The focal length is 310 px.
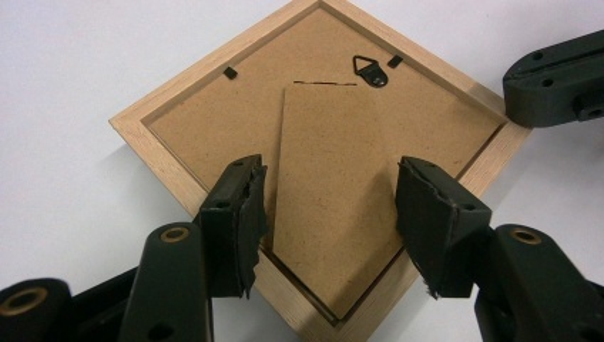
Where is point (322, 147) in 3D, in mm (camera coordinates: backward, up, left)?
(-114, 9, -8)

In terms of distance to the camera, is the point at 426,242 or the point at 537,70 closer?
the point at 426,242

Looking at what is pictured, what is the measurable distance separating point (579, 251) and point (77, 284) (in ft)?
0.683

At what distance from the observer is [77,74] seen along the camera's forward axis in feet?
0.562

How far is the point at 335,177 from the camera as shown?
0.341 feet

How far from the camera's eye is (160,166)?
0.113 m

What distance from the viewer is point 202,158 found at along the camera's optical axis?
11.8 centimetres

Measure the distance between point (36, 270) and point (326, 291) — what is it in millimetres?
121

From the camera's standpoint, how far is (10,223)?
0.135 m

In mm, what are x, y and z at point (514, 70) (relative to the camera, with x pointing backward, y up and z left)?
(-109, 36, -76)

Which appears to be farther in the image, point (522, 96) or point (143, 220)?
point (143, 220)

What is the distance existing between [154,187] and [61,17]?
14.0 centimetres

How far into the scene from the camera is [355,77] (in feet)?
0.443

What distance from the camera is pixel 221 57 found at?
0.446ft

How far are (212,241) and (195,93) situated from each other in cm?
8.4

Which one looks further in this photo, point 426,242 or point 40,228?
point 40,228

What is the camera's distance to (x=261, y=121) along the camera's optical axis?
12.6cm

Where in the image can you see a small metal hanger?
[371, 70]
